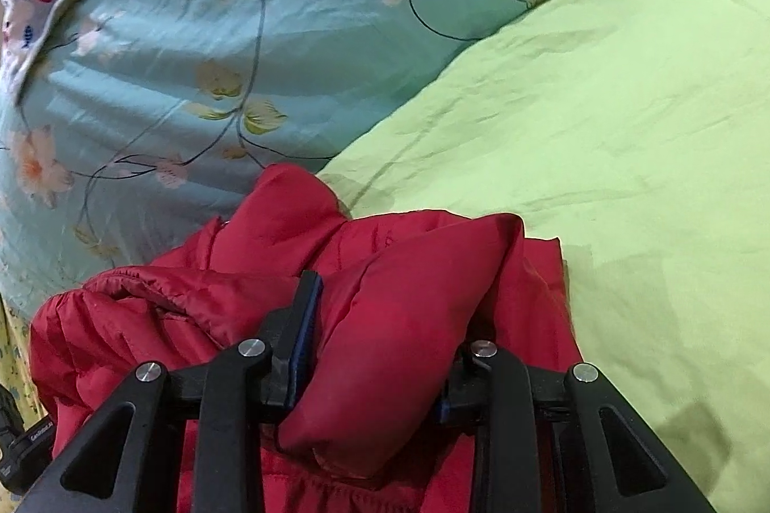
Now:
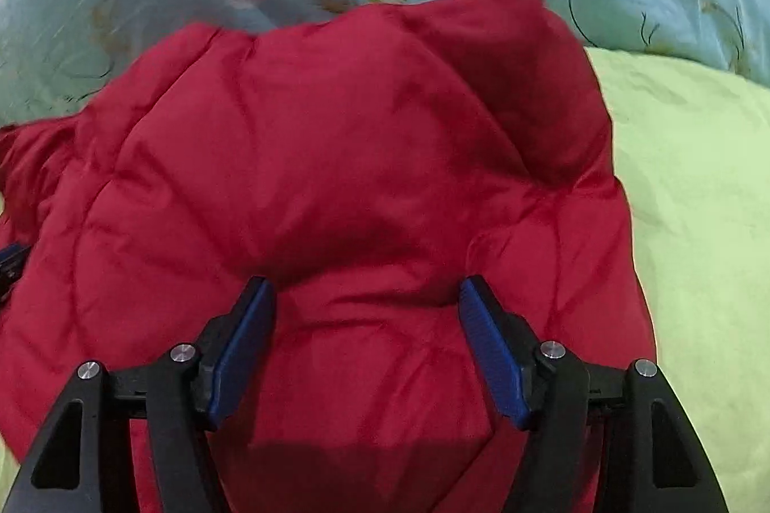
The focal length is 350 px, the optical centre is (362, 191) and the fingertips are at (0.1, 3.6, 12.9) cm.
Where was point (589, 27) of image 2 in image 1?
[457, 29]
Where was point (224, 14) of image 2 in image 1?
[168, 196]
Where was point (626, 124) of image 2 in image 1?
[536, 103]
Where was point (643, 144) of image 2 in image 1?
[559, 114]
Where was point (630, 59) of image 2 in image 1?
[515, 30]
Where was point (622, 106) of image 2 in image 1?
[526, 86]
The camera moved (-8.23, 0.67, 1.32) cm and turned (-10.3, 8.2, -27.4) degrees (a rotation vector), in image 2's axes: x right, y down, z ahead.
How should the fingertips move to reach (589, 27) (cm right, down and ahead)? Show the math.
Match in image 1: (457, 29)
Lens distortion: too large to triangulate
Estimated depth ≈ 21.0 cm
Right of the camera ≈ 17.8 cm
Down from the camera ≈ -12.8 cm
From the fingertips = (right, down, depth) - fingertips = (17.8, -12.8, 21.0) - (0.1, 3.6, 12.9) = (17.7, -16.4, 8.1) cm
Would the fingertips close on that exact spot? no
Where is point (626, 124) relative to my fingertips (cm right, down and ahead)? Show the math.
Match in image 1: (536, 103)
Lens distortion: too large to triangulate
Estimated depth ≈ 18.7 cm
Right of the camera ≈ 18.1 cm
Down from the camera ≈ -4.6 cm
From the fingertips = (right, down, depth) - fingertips = (18.1, -4.6, 18.7) - (0.1, 3.6, 12.9) = (18.0, -8.2, 5.8) cm
Would the fingertips close on that exact spot? no
